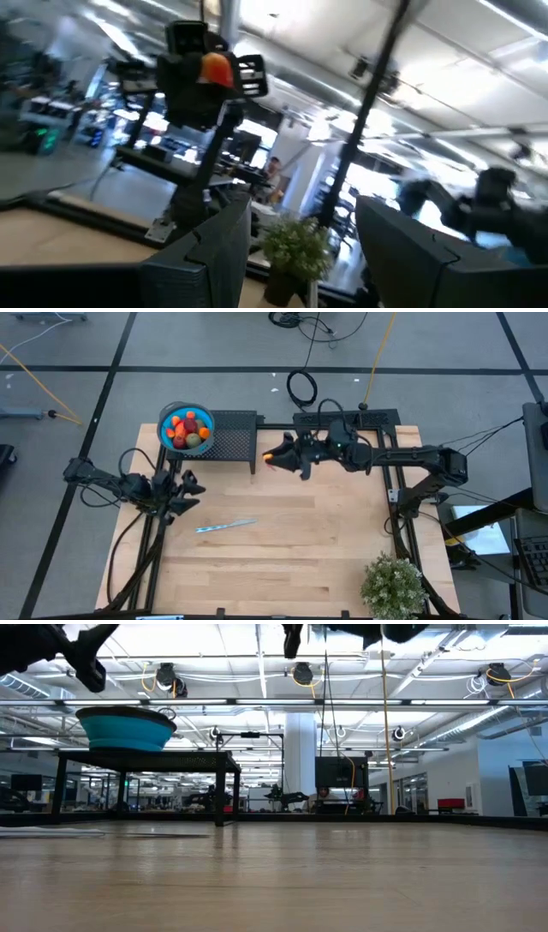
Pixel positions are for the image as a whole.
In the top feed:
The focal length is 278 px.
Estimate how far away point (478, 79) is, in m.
3.35
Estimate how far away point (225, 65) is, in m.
0.28
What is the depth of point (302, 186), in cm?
533.1
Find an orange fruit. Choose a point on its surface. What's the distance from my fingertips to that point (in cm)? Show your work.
Where the fingertips would meet: at (301, 205), depth: about 11.0 cm
Orange fruit: at (216, 68), depth: about 27.4 cm
Forward = object depth - fingertip depth = 27.4 - 11.0 = 16.4 cm
Right of the fingertips: about -6.9 cm
Down from the fingertips: about -10.6 cm
Straight-line distance = sqrt(forward^2 + right^2 + down^2) = sqrt(16.4^2 + (-6.9)^2 + (-10.6)^2) = 20.7 cm
